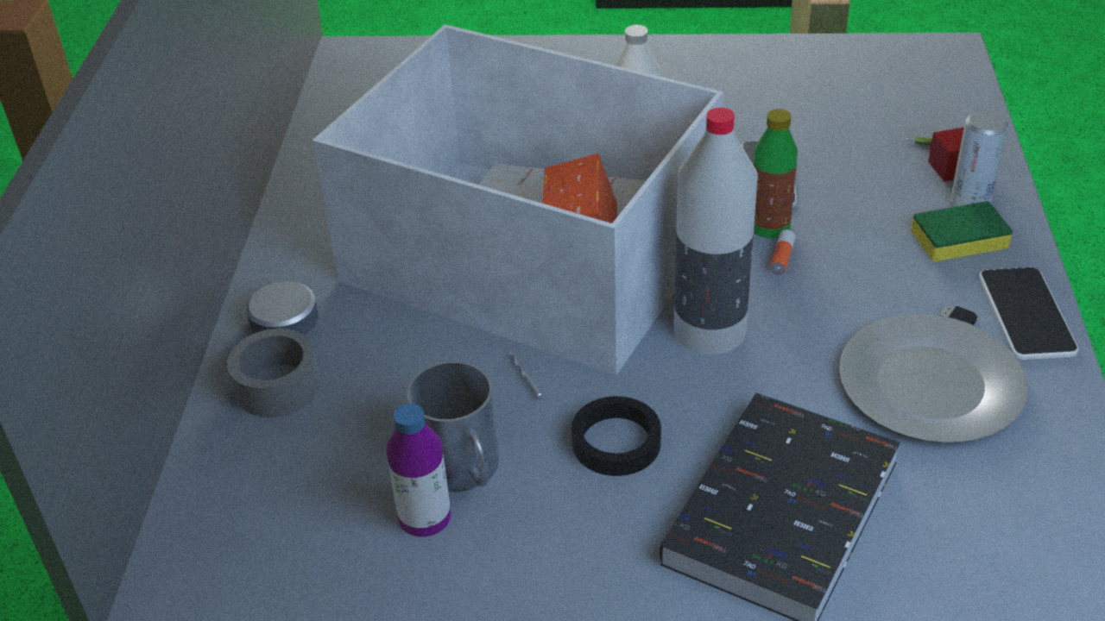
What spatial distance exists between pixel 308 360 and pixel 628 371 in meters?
0.38

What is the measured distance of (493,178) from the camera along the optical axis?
180.8cm

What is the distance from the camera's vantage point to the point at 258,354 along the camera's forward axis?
1.61 metres

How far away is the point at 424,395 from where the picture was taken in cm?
147.3

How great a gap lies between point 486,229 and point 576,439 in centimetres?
26.4

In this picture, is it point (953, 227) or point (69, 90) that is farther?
point (953, 227)

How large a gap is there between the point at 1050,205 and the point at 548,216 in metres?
1.82

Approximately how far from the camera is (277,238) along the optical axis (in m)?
1.82

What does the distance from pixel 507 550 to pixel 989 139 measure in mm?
824

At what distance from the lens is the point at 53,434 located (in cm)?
123.3

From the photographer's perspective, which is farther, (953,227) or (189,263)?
(953,227)

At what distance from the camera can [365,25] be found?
365.5 cm

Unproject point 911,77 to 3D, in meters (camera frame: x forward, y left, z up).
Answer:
(2.061, -0.548, 0.357)

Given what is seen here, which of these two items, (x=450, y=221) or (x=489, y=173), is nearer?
(x=450, y=221)

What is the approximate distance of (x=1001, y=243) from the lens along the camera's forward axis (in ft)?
5.68

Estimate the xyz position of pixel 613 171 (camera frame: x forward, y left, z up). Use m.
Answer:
(1.803, -0.081, 0.186)

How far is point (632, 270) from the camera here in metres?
1.54
